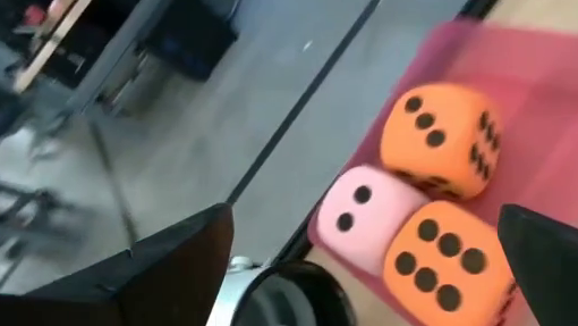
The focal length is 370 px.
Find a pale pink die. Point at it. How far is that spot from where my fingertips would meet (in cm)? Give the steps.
Where the fingertips would meet: pixel (362, 219), depth ≈ 11.0 cm
Pale pink die: pixel (356, 211), depth ≈ 30.9 cm
Forward = object depth - fingertip depth = 30.9 - 11.0 = 19.9 cm
Right of the fingertips ≈ 1.4 cm
Down from the fingertips ≈ 2.8 cm
Distance = √(forward² + right² + down²) = √(19.9² + 1.4² + 2.8²) = 20.1 cm
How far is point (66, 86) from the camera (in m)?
2.38
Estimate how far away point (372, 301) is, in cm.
35.9
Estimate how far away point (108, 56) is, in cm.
243.7
